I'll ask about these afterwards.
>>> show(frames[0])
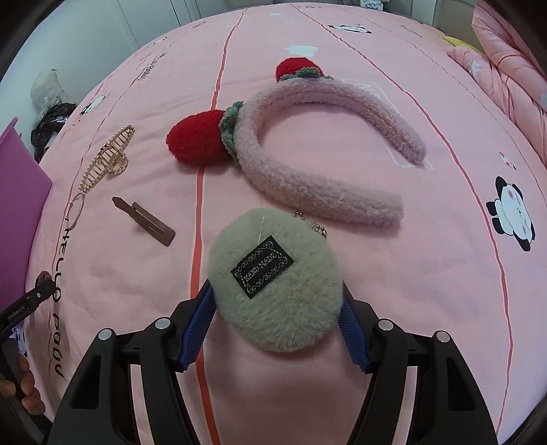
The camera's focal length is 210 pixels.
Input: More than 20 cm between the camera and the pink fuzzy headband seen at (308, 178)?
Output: no
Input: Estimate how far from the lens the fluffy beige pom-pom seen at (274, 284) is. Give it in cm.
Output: The fluffy beige pom-pom seen at (274, 284) lies at roughly 9.2 cm from the camera.
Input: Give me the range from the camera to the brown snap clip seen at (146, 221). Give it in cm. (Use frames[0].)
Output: The depth at the brown snap clip seen at (146, 221) is 15.7 cm.
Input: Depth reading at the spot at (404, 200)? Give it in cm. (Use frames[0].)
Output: The depth at the spot at (404, 200) is 13.5 cm.
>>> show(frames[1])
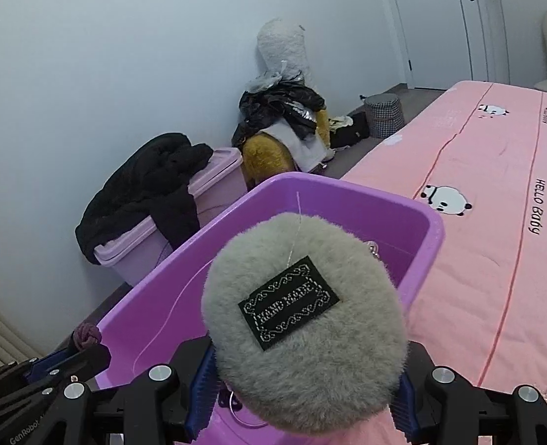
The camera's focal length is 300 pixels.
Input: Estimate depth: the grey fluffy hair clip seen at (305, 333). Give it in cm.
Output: From the viewpoint of this photo, the grey fluffy hair clip seen at (305, 333) is 8.6 cm away.
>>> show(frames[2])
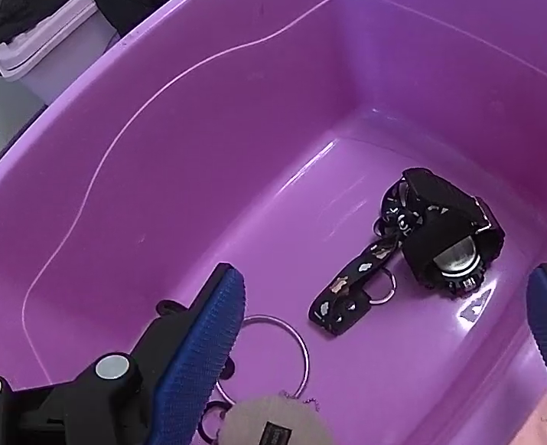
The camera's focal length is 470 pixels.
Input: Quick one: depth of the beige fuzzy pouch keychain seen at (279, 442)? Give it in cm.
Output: Relative to the camera, the beige fuzzy pouch keychain seen at (279, 442) sits at a depth of 26.8 cm.
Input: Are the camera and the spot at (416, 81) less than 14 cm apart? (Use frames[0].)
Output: no
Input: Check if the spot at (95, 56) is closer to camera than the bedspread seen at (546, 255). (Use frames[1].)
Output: no
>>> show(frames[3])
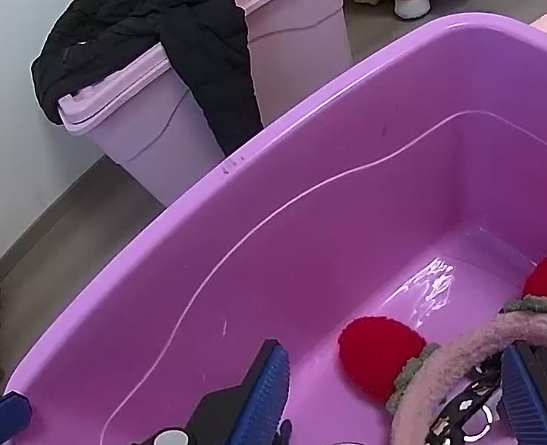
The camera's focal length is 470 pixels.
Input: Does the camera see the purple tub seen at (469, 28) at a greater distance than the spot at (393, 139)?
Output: no
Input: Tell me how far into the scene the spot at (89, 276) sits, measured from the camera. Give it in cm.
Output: The depth of the spot at (89, 276) is 127.1 cm.
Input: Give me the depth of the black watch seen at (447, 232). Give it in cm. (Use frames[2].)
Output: The photo places the black watch seen at (447, 232) at a depth of 27.5 cm.
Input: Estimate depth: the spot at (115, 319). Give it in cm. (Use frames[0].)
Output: The distance from the camera to the spot at (115, 319) comes out to 12.7 cm.
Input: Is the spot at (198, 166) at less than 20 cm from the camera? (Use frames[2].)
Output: no
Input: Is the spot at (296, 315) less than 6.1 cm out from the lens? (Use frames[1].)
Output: no
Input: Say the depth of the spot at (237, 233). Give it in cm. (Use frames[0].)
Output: Seen from the camera, the spot at (237, 233) lies at a depth of 10.1 cm.
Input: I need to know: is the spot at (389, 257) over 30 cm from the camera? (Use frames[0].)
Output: no
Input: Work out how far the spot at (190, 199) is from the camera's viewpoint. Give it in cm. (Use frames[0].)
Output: The distance between the lens and the spot at (190, 199) is 15.9 cm.
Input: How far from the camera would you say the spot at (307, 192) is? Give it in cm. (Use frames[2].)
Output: The spot at (307, 192) sits 38.2 cm from the camera.
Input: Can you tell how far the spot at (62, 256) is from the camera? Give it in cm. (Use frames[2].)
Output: The z-distance from the camera to the spot at (62, 256) is 28.2 cm.
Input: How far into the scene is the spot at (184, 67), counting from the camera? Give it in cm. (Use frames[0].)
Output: The z-distance from the camera to the spot at (184, 67) is 29.6 cm.
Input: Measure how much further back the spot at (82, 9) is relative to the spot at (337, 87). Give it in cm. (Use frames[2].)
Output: How much farther the spot at (82, 9) is than the spot at (337, 87) from the camera: 43.2 cm.
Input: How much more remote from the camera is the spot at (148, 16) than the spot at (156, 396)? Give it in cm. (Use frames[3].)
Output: Relative to the spot at (156, 396), the spot at (148, 16) is further back by 57.8 cm.
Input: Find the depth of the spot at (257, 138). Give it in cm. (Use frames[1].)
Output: The camera is separated from the spot at (257, 138) by 158.6 cm.
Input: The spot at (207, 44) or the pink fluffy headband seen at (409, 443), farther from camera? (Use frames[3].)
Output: Between the spot at (207, 44) and the pink fluffy headband seen at (409, 443), the one lying at greater depth is the spot at (207, 44).
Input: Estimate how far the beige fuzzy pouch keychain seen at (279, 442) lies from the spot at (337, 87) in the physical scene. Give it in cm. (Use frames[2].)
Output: The segment joining the spot at (337, 87) and the beige fuzzy pouch keychain seen at (279, 442) has a length of 27.0 cm.
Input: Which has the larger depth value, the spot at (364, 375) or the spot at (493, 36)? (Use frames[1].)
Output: When the spot at (364, 375) and the spot at (493, 36) are compared by camera distance, the farther is the spot at (493, 36).
